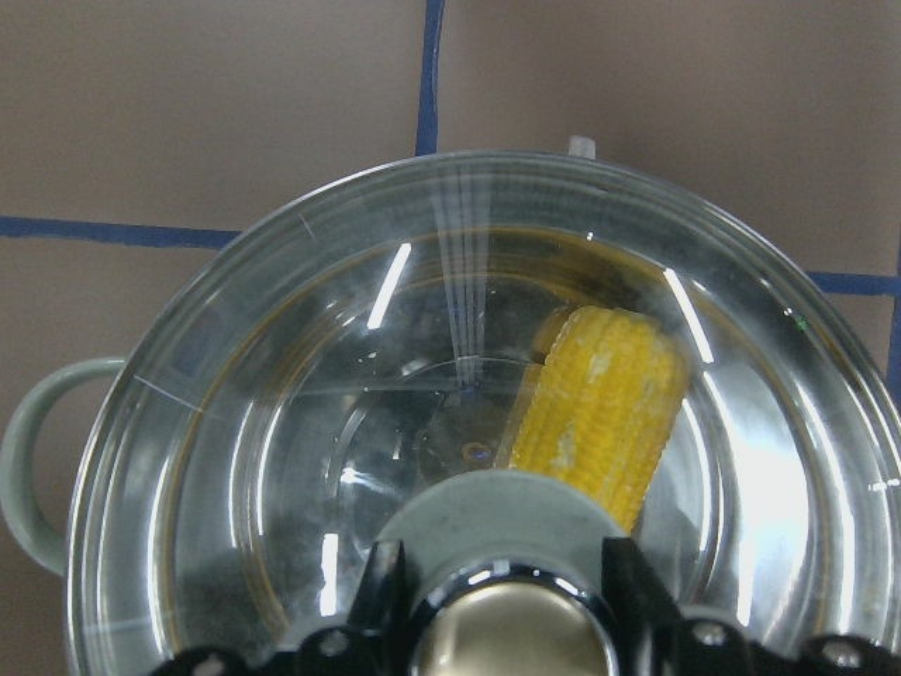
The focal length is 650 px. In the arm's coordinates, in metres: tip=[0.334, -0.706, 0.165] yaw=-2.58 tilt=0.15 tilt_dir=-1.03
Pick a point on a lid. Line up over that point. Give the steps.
Lid: pixel (335, 369)
Going straight down, the gripper lands at: (501, 573)
Error right in the picture ≈ -0.056 m
Error up in the picture ≈ 0.050 m
Picture right, in the arm's axes = (cos(yaw), sin(yaw)) = (cos(-2.58), sin(-2.58)) = (-0.846, -0.533)
Picture up, in the arm's axes = (-sin(yaw), cos(yaw)) = (0.533, -0.846)
Move = error right × picture right + error up × picture up = -0.056 × (-0.846, -0.533) + 0.050 × (0.533, -0.846) = (0.074, -0.012) m
New position = tip + move = (0.334, -0.706) + (0.074, -0.012) = (0.408, -0.718) m
Distance to move = √(0.074² + (-0.012)²) = 0.075 m
Lined up before moving (within 0.02 m)? 0.075 ≥ 0.02, so no
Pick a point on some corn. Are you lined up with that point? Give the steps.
Corn: pixel (606, 402)
Going straight down, the gripper lands at: (501, 573)
Error right in the picture ≈ 0.041 m
Error up in the picture ≈ 0.037 m
Picture right, in the arm's axes = (cos(yaw), sin(yaw)) = (cos(-2.58), sin(-2.58)) = (-0.846, -0.533)
Picture up, in the arm's axes = (-sin(yaw), cos(yaw)) = (0.533, -0.846)
Move = error right × picture right + error up × picture up = 0.041 × (-0.846, -0.533) + 0.037 × (0.533, -0.846) = (-0.015, -0.053) m
New position = tip + move = (0.334, -0.706) + (-0.015, -0.053) = (0.319, -0.759) m
Distance to move = √((-0.015)² + (-0.053)²) = 0.055 m
Lined up (within 0.02 m)? 0.055 ≥ 0.02, so no
